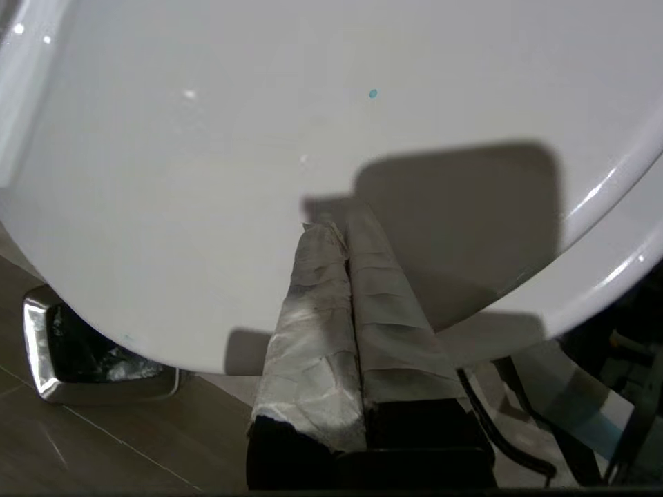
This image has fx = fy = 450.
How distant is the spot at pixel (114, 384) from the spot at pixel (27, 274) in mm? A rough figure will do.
That's roughly 482 millimeters.

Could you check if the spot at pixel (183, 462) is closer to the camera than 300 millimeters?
nope

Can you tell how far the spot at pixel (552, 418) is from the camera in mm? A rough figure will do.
Looks like 614 millimeters.

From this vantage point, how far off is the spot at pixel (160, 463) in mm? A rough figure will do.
632 millimeters or so.

